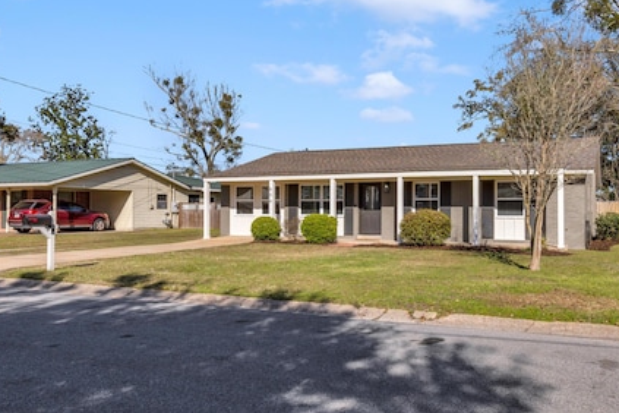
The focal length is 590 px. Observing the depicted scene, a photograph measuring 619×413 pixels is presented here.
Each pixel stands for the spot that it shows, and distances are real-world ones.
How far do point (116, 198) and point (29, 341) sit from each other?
30.6 m

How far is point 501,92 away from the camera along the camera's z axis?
1719 cm

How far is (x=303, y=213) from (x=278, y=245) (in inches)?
155

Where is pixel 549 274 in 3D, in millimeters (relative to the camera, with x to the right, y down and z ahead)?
(4681, 1325, 11584)

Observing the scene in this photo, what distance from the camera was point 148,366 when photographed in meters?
5.42

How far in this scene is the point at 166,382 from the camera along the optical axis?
193 inches

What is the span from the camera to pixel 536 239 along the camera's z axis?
40.6 ft

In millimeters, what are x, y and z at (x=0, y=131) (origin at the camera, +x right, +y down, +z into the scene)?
(-20708, -5057, 39583)

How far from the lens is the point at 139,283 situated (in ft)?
36.0

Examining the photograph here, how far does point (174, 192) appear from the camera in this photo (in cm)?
3841

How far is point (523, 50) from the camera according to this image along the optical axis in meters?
13.9

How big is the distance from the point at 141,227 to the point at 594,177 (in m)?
24.9

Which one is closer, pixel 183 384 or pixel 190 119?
pixel 183 384

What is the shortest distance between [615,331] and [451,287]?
317cm

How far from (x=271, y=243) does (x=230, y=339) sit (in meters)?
14.5

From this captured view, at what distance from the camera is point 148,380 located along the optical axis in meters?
4.98

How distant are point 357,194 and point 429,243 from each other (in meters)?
4.74

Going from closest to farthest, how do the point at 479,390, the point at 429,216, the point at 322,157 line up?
the point at 479,390 → the point at 429,216 → the point at 322,157

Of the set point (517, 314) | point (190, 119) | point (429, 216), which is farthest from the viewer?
point (190, 119)

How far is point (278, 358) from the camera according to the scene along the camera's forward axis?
579cm

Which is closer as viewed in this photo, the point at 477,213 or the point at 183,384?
the point at 183,384

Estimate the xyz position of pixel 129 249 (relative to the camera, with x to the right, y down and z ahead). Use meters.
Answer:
(-5.87, 1.40, 19.35)

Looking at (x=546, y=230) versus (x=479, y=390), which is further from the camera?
(x=546, y=230)
